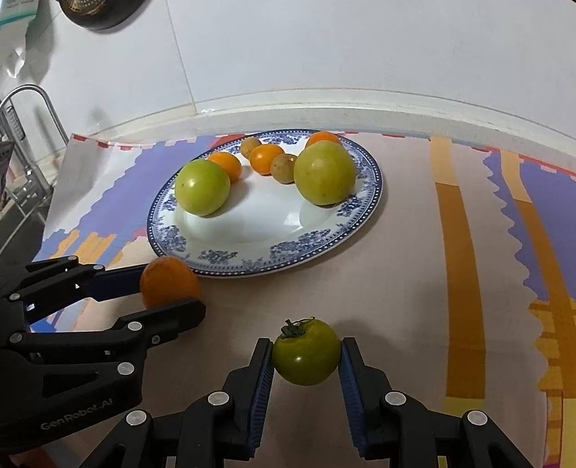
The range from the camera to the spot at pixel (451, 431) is 5.4 cm.
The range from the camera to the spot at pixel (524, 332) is 12.1 cm.
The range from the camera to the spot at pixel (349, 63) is 26.5 cm.
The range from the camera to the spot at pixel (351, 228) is 19.0 cm.
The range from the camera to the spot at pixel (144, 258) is 22.6 cm.
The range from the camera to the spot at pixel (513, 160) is 23.6 cm.
